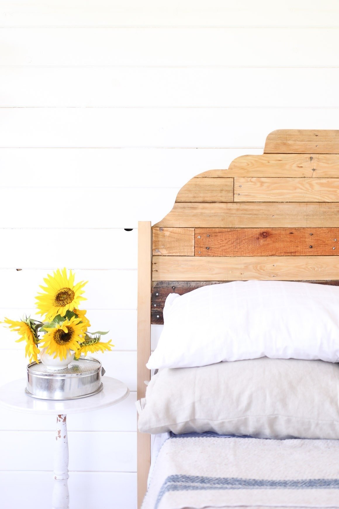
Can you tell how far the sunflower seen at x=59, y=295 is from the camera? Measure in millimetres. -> About 2481 millimetres
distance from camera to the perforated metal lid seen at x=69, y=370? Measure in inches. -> About 96.4 inches
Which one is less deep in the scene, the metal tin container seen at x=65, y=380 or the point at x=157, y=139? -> The metal tin container seen at x=65, y=380
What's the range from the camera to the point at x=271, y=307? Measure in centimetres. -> About 228.0 centimetres
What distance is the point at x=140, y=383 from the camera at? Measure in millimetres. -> About 2755 millimetres
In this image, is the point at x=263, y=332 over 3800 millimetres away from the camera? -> No
